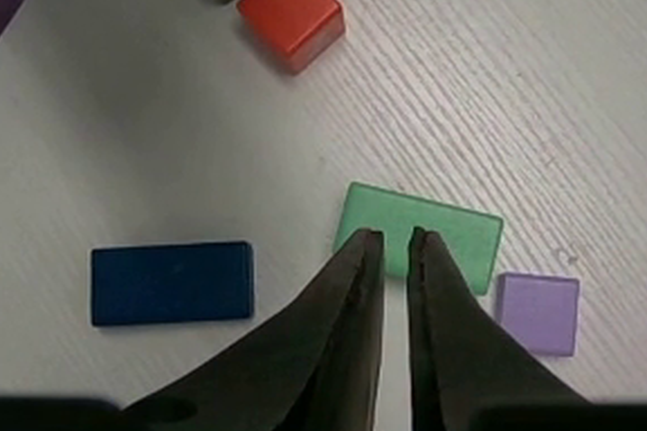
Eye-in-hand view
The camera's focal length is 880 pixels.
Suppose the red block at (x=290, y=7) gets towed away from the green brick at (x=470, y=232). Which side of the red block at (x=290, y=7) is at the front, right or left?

left

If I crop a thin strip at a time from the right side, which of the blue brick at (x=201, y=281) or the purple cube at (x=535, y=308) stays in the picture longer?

the blue brick

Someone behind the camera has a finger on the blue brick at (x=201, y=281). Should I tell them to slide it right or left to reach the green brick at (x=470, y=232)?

right

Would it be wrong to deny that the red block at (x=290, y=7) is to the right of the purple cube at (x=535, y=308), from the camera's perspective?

no

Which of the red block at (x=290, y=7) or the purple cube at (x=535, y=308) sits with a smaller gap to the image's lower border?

the purple cube

